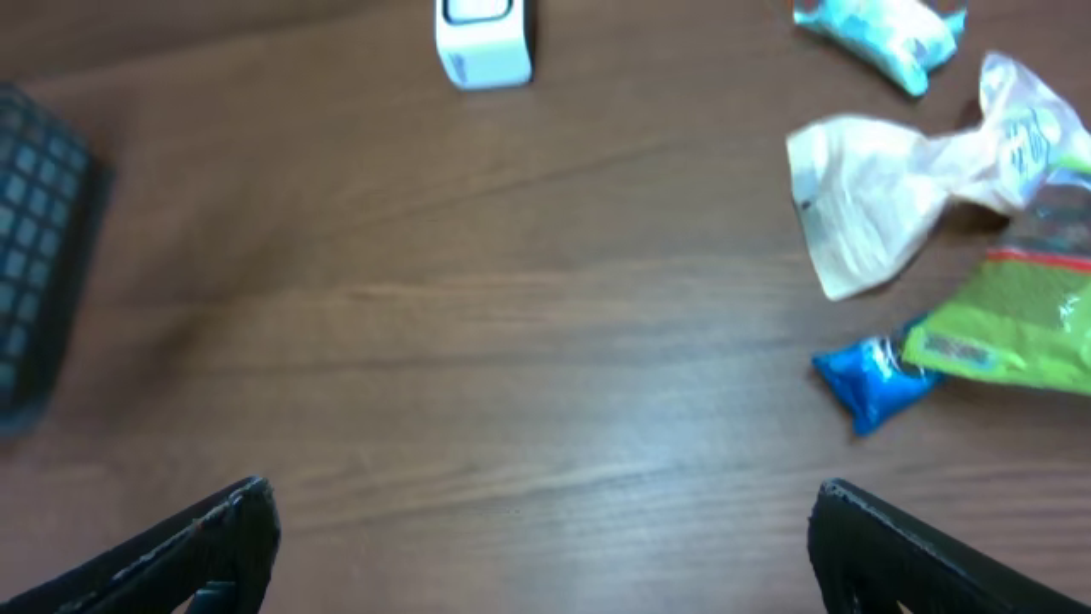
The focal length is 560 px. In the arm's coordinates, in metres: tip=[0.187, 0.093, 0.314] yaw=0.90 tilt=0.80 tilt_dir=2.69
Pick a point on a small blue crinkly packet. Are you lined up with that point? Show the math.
Small blue crinkly packet: pixel (873, 379)
Spot straight below the gripper: (642, 505)
Error right in the picture ≈ 0.156 m
Error up in the picture ≈ 0.077 m
Picture right, in the arm's axes = (cos(yaw), sin(yaw)) = (cos(0.90), sin(0.90)) = (0.622, 0.783)
Picture up, in the arm's axes = (-sin(yaw), cos(yaw)) = (-0.783, 0.622)
Move = error right × picture right + error up × picture up = 0.156 × (0.622, 0.783) + 0.077 × (-0.783, 0.622) = (0.037, 0.170) m
New position = tip + move = (0.187, 0.093) + (0.037, 0.170) = (0.224, 0.263) m
Distance to move = √(0.037² + 0.170²) = 0.174 m
Lined up (within 0.02 m)? 0.174 ≥ 0.02, so no
